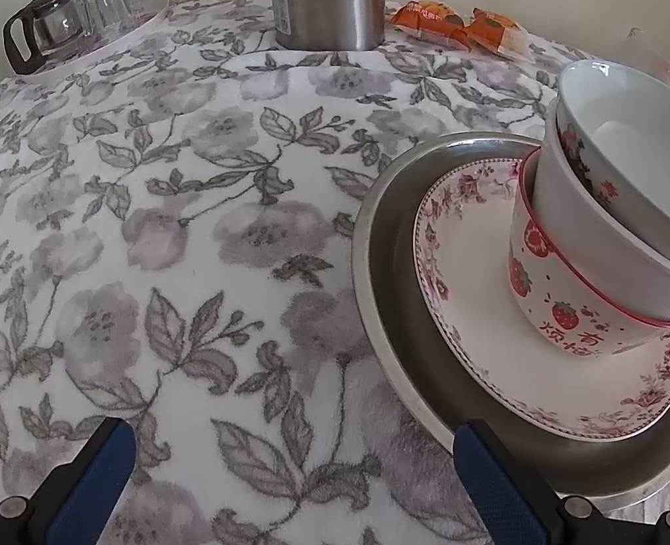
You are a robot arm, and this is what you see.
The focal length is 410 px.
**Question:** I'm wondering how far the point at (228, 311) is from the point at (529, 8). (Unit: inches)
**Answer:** 24.2 in

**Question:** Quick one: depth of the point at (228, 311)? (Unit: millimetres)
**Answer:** 237 mm

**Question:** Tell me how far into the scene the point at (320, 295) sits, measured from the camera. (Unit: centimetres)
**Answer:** 24.3 cm

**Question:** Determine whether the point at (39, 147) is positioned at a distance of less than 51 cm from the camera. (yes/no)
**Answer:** yes

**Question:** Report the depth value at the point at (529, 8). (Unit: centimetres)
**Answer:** 47.3 cm

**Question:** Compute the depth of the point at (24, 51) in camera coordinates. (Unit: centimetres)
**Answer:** 41.7 cm

